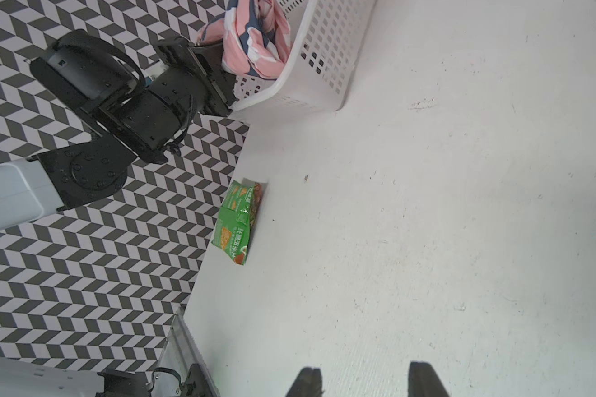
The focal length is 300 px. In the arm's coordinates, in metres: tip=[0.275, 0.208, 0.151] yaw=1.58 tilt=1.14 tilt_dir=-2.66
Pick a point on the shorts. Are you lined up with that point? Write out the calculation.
Shorts: at (258, 37)
Going straight down, the gripper lands at: (505, 370)
Offset right in the image ≈ -0.165 m
Offset up in the image ≈ 0.335 m
Image right, in the arm's axes = (cos(yaw), sin(yaw)) = (cos(1.58), sin(1.58)) = (-0.009, 1.000)
Image up, in the arm's axes = (-sin(yaw), cos(yaw)) = (-1.000, -0.009)
Move = offset right · image right + offset up · image up = -0.165 · (-0.009, 1.000) + 0.335 · (-1.000, -0.009) = (-0.334, -0.168) m
Goal = tip + move = (0.275, 0.208) + (-0.334, -0.168) = (-0.059, 0.040) m
Distance to move = √((-0.334)² + (-0.168)²) = 0.374 m
Lined up (within 0.02 m)? 0.374 ≥ 0.02, so no
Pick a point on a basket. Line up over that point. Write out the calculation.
Basket: at (334, 26)
Going straight down, the gripper lands at: (505, 370)
Offset right in the image ≈ -0.094 m
Offset up in the image ≈ 0.346 m
Image right, in the arm's axes = (cos(yaw), sin(yaw)) = (cos(1.58), sin(1.58)) = (-0.009, 1.000)
Image up, in the arm's axes = (-sin(yaw), cos(yaw)) = (-1.000, -0.009)
Move = offset right · image right + offset up · image up = -0.094 · (-0.009, 1.000) + 0.346 · (-1.000, -0.009) = (-0.345, -0.097) m
Goal = tip + move = (0.275, 0.208) + (-0.345, -0.097) = (-0.070, 0.111) m
Distance to move = √((-0.345)² + (-0.097)²) = 0.358 m
Lined up to begin with (within 0.02 m)? 0.358 ≥ 0.02, so no
